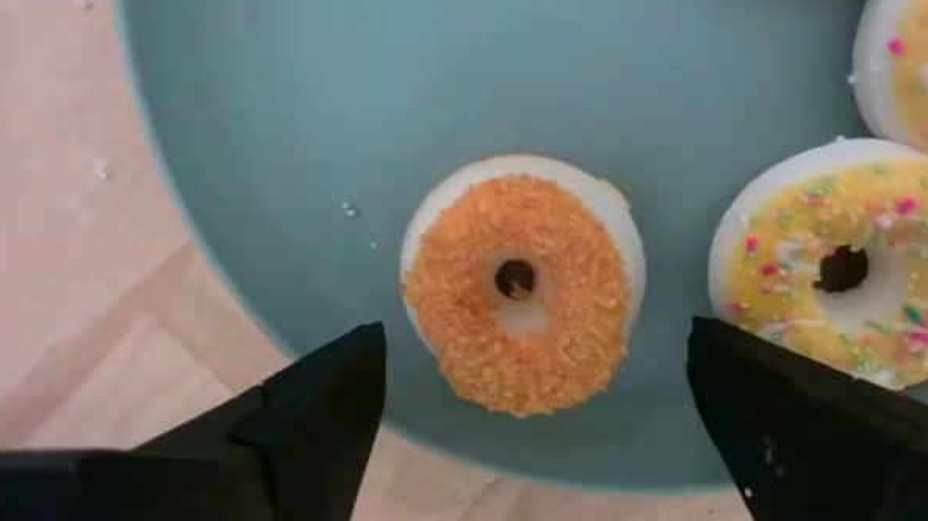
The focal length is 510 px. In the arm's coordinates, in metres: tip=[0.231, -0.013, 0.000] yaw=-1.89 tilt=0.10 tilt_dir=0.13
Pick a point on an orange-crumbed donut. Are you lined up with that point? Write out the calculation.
Orange-crumbed donut: at (518, 282)
Spot straight below the gripper: (531, 320)
Error right in the picture ~ -0.003 m
Error up in the picture ~ 0.009 m
Picture right, in the arm's axes = (cos(yaw), sin(yaw)) = (cos(-1.89), sin(-1.89)) = (-0.314, -0.949)
Picture up, in the arm's axes = (-sin(yaw), cos(yaw)) = (0.949, -0.314)
Move = error right * picture right + error up * picture up = -0.003 * (-0.314, -0.949) + 0.009 * (0.949, -0.314) = (0.009, 0.000) m
New position = tip + move = (0.231, -0.013) + (0.009, 0.000) = (0.240, -0.013) m
Distance to move = sqrt(0.009**2 + 0.000**2) = 0.009 m
Lined up (within 0.02 m)? 0.009 < 0.02, so yes
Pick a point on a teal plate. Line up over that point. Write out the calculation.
Teal plate: at (371, 53)
Spot straight below the gripper: (531, 320)
Error right in the picture ~ -0.037 m
Error up in the picture ~ 0.059 m
Picture right, in the arm's axes = (cos(yaw), sin(yaw)) = (cos(-1.89), sin(-1.89)) = (-0.314, -0.949)
Picture up, in the arm's axes = (-sin(yaw), cos(yaw)) = (0.949, -0.314)
Move = error right * picture right + error up * picture up = -0.037 * (-0.314, -0.949) + 0.059 * (0.949, -0.314) = (0.068, 0.017) m
New position = tip + move = (0.231, -0.013) + (0.068, 0.017) = (0.299, 0.004) m
Distance to move = sqrt(0.068**2 + 0.017**2) = 0.070 m
Lined up to begin with (within 0.02 m)? 0.070 >= 0.02, so no
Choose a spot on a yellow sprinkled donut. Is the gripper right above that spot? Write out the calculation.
Yellow sprinkled donut: at (844, 279)
Spot straight below the gripper: (531, 320)
Error right in the picture ~ 0.068 m
Error up in the picture ~ 0.010 m
Picture right, in the arm's axes = (cos(yaw), sin(yaw)) = (cos(-1.89), sin(-1.89)) = (-0.314, -0.949)
Picture up, in the arm's axes = (-sin(yaw), cos(yaw)) = (0.949, -0.314)
Move = error right * picture right + error up * picture up = 0.068 * (-0.314, -0.949) + 0.010 * (0.949, -0.314) = (-0.012, -0.068) m
New position = tip + move = (0.231, -0.013) + (-0.012, -0.068) = (0.219, -0.081) m
Distance to move = sqrt((-0.012)**2 + (-0.068)**2) = 0.069 m
Lined up (within 0.02 m)? 0.069 >= 0.02, so no
